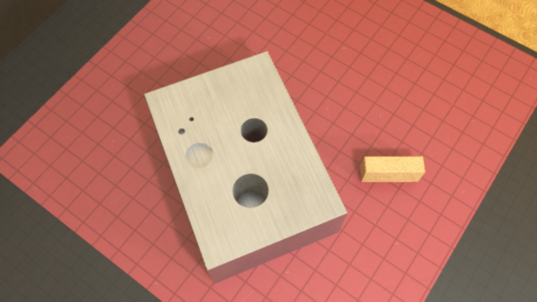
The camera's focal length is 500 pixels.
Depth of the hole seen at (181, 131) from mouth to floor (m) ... 0.006
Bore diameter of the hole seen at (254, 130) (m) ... 0.024
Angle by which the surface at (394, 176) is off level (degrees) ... 90
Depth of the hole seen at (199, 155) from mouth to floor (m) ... 0.006
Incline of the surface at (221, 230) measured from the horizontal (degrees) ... 0
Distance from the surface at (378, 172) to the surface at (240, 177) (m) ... 0.130
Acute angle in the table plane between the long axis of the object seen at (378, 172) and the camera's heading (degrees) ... 89
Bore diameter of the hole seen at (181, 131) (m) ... 0.006
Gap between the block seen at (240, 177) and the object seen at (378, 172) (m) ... 0.041
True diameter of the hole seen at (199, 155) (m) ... 0.024
